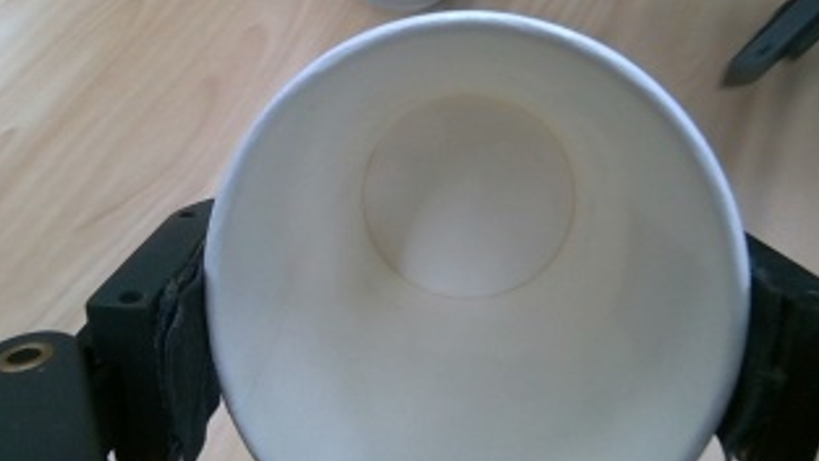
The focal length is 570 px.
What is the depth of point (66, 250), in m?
0.24
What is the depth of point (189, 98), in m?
0.28
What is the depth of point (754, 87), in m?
0.34
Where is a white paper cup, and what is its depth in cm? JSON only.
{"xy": [477, 268], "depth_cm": 13.5}
